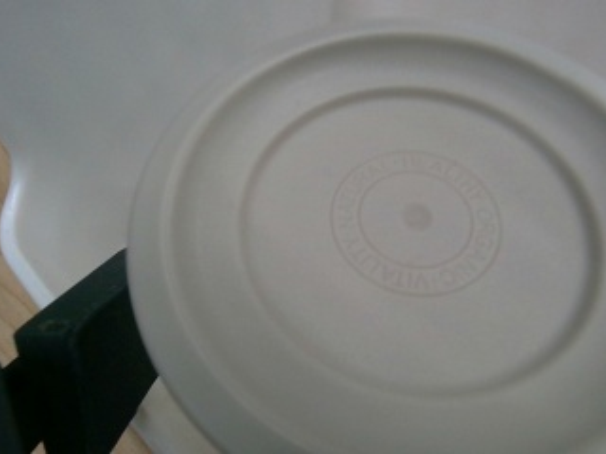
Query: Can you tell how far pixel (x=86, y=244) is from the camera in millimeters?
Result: 133mm
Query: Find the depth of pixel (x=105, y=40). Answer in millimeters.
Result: 110mm
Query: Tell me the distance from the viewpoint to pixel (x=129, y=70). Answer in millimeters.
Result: 119mm
